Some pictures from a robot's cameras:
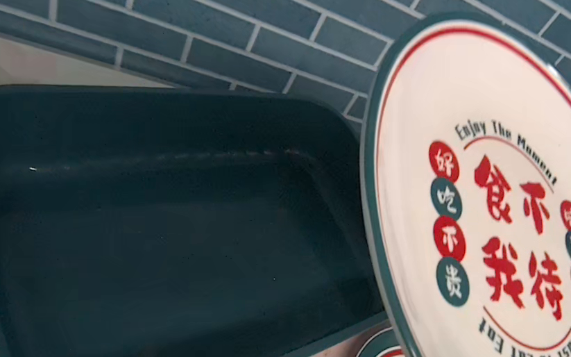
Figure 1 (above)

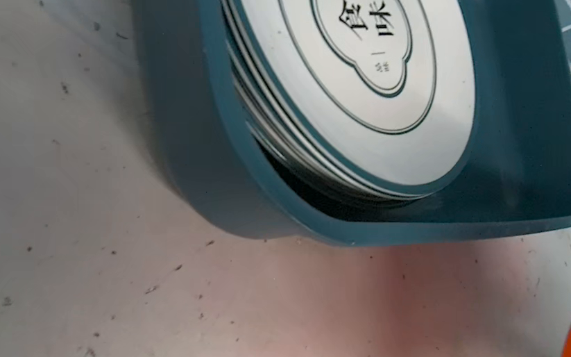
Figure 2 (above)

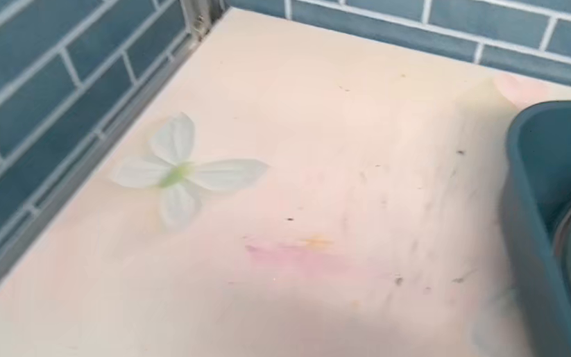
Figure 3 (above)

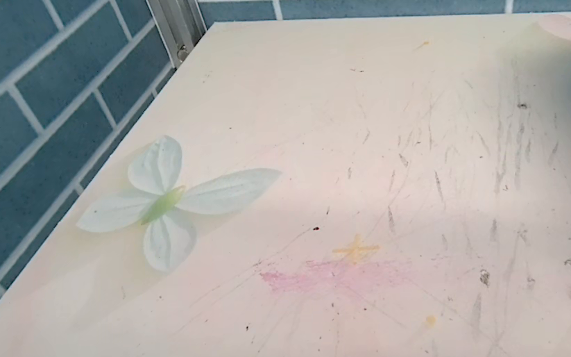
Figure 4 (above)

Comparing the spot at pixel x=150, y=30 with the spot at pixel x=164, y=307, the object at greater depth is the spot at pixel x=150, y=30.
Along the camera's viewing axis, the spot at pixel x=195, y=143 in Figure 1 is 493 mm out.
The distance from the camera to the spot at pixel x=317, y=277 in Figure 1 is 464 mm.
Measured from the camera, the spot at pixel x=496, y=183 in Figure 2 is 377 mm away.
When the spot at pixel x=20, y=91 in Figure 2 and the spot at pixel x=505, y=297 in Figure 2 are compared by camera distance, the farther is the spot at pixel x=505, y=297 in Figure 2.
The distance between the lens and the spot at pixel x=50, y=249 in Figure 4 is 298 mm.
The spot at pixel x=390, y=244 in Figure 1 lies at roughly 139 mm from the camera.
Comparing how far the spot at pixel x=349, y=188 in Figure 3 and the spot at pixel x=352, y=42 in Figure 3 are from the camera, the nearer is the spot at pixel x=349, y=188 in Figure 3.
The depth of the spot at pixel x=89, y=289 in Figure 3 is 331 mm.
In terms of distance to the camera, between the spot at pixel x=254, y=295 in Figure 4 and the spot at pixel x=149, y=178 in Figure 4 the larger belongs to the spot at pixel x=149, y=178 in Figure 4.
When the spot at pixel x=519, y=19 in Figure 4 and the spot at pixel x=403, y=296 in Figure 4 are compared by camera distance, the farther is the spot at pixel x=519, y=19 in Figure 4.
